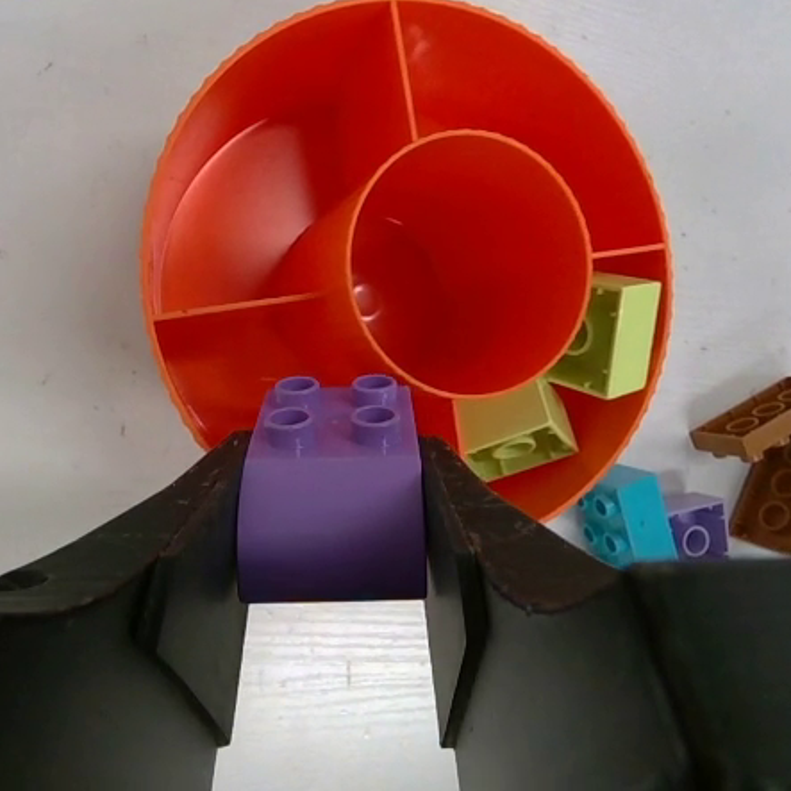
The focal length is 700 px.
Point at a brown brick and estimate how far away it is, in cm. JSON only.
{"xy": [759, 424], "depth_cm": 30.2}
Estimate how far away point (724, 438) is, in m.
0.30
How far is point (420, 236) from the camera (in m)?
0.23
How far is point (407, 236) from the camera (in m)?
0.24
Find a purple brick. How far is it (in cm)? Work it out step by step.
Position in the image: (331, 506)
Endpoints: (241, 491), (420, 486)
Size in the image = sqrt((420 - 241)^2 + (491 - 486)^2) = 179 px
Physical size ≈ 3.1 cm
Depth = focal length * physical size / size in the image = 700 * 3.1 / 179 = 12.1 cm
